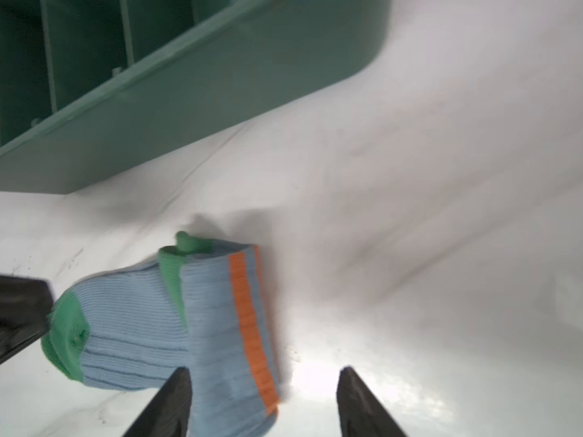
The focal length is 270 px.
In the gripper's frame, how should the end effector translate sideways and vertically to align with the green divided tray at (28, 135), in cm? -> 11 cm to the left, then 7 cm up
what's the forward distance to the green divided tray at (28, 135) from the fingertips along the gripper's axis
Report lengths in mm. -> approximately 74 mm
